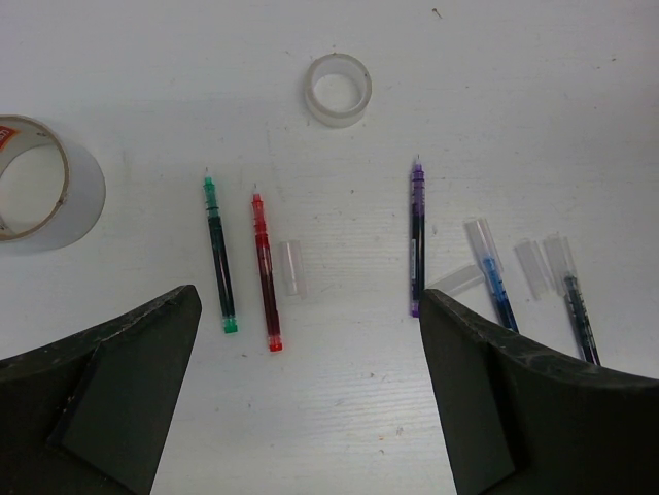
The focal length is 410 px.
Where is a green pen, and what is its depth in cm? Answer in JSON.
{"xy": [218, 256], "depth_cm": 29.4}
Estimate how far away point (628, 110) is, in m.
0.323
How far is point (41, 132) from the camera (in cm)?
27.2
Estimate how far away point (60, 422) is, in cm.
7.4
